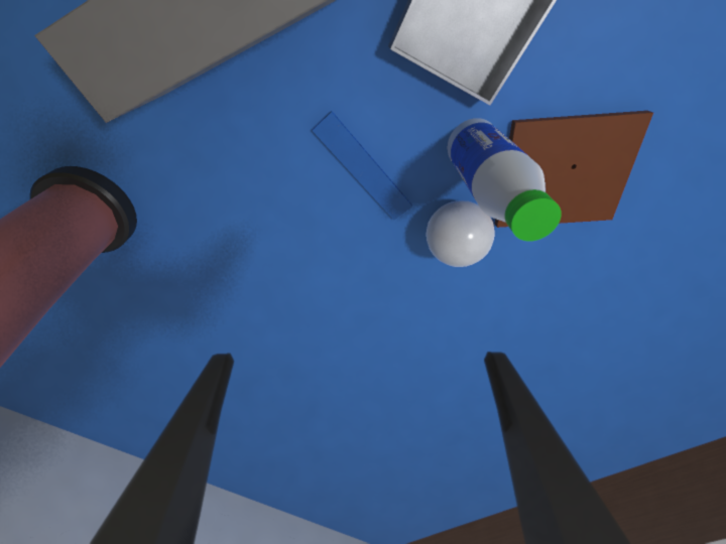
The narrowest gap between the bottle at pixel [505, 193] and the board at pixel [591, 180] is 1 centimeter.
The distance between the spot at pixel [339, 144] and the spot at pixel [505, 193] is 17 centimeters.
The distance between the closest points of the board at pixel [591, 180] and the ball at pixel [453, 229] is 2 centimeters.
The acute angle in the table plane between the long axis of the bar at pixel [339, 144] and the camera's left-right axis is 49°.
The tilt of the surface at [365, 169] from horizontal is 0°.
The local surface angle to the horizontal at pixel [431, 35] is 0°.
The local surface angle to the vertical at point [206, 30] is 90°.
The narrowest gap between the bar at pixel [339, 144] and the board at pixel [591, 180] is 9 centimeters.
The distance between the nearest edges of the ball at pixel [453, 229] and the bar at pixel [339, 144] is 2 centimeters.
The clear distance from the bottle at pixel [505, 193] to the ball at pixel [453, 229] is 2 centimeters.
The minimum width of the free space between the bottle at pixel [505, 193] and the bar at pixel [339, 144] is 6 centimeters.
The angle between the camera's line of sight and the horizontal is 54°.
